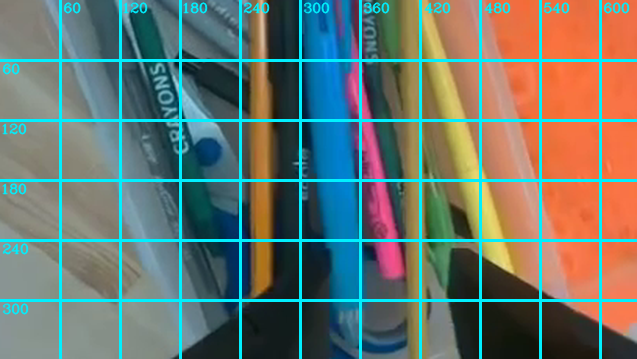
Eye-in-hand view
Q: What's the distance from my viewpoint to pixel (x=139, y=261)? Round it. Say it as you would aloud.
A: nineteen centimetres
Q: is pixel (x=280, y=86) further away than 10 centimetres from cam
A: yes
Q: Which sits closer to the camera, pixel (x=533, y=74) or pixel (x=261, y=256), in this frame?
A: pixel (x=261, y=256)
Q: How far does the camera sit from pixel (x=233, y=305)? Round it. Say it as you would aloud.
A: nineteen centimetres
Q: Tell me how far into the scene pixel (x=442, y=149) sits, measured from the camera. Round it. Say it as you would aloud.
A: twenty centimetres
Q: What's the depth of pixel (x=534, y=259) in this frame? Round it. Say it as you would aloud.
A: nineteen centimetres
